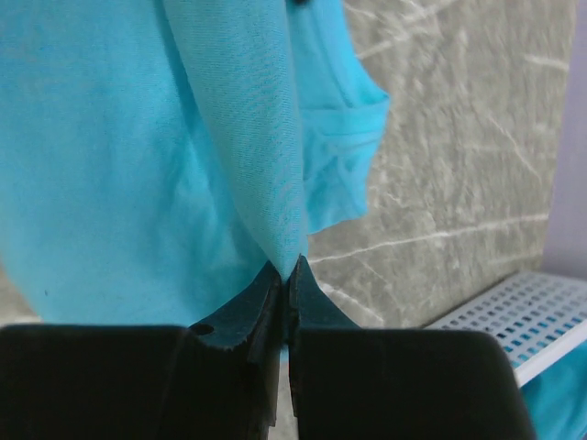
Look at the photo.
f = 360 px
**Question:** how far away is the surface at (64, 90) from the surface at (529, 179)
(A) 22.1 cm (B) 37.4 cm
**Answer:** (B)

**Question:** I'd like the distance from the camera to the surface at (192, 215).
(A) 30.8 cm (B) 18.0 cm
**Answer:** (B)

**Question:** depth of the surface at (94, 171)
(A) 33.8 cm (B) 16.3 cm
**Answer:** (B)

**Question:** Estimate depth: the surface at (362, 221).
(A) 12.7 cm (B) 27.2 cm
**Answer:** (B)

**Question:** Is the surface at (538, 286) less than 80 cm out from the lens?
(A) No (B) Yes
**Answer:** (B)

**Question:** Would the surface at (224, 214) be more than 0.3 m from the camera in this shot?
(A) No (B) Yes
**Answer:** (A)

